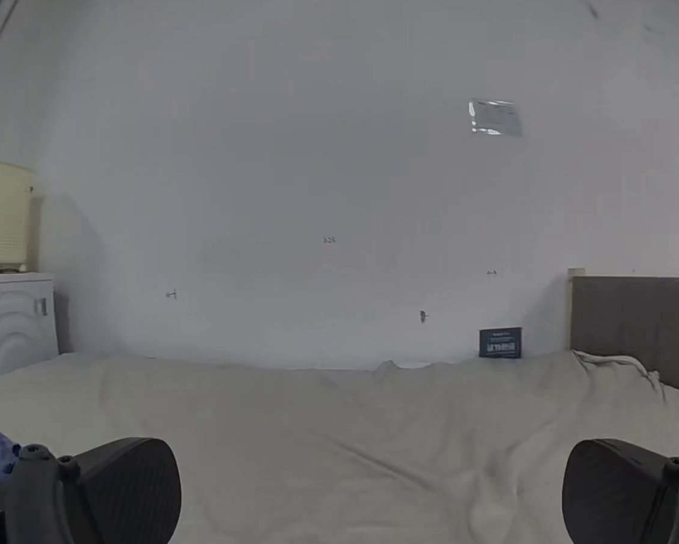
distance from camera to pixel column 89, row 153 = 1.3m
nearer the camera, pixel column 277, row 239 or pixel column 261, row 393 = pixel column 261, row 393
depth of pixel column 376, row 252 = 1.2m
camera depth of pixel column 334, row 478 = 0.5m
